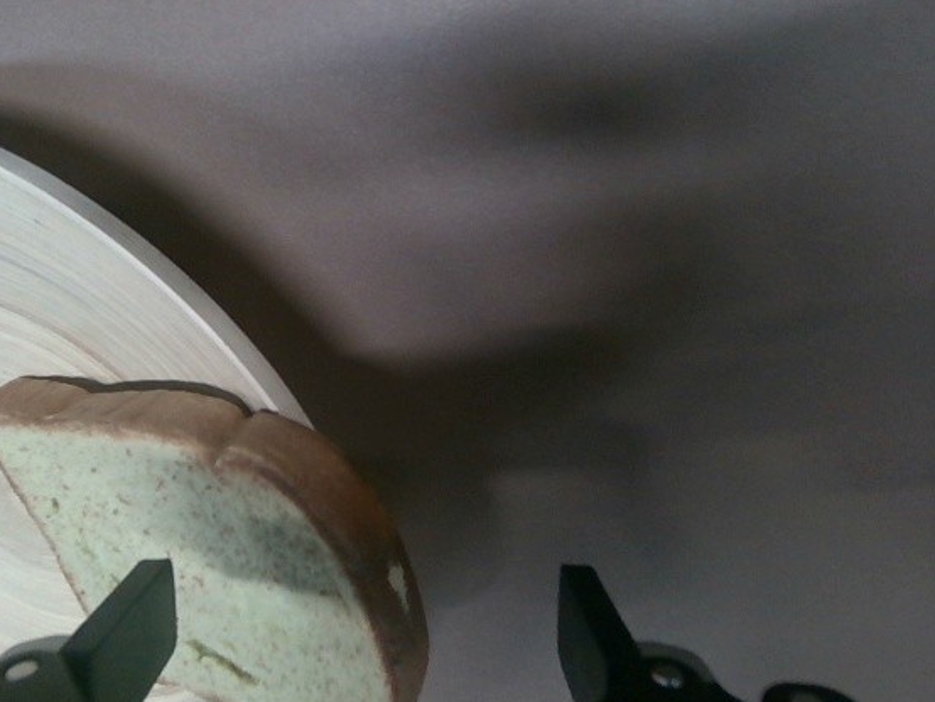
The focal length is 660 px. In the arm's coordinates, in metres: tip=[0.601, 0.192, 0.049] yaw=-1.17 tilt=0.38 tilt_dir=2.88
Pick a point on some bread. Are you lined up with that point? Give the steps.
Bread: pixel (297, 596)
Spot straight below the gripper: (373, 579)
Gap right in the picture ≈ -0.018 m
Gap up in the picture ≈ -0.003 m
Picture right, in the arm's axes = (cos(yaw), sin(yaw)) = (cos(-1.17), sin(-1.17)) = (0.390, -0.921)
Picture up, in the arm's axes = (-sin(yaw), cos(yaw)) = (0.921, 0.390)
Move = gap right × picture right + gap up × picture up = -0.018 × (0.390, -0.921) + (-0.003) × (0.921, 0.390) = (-0.010, 0.015) m
Target = tip + move = (0.601, 0.192) + (-0.010, 0.015) = (0.591, 0.207) m
Length of the move = √((-0.010)² + 0.015²) = 0.018 m
Lined up (within 0.02 m)? 0.018 < 0.02, so yes
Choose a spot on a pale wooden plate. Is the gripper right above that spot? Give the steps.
Pale wooden plate: pixel (4, 279)
Spot straight below the gripper: (373, 579)
Gap right in the picture ≈ -0.119 m
Gap up in the picture ≈ 0.061 m
Picture right, in the arm's axes = (cos(yaw), sin(yaw)) = (cos(-1.17), sin(-1.17)) = (0.390, -0.921)
Picture up, in the arm's axes = (-sin(yaw), cos(yaw)) = (0.921, 0.390)
Move = gap right × picture right + gap up × picture up = -0.119 × (0.390, -0.921) + 0.061 × (0.921, 0.390) = (0.010, 0.133) m
Target = tip + move = (0.601, 0.192) + (0.010, 0.133) = (0.611, 0.325) m
Length of the move = √(0.010² + 0.133²) = 0.133 m
Lined up (within 0.02 m)? 0.133 ≥ 0.02, so no
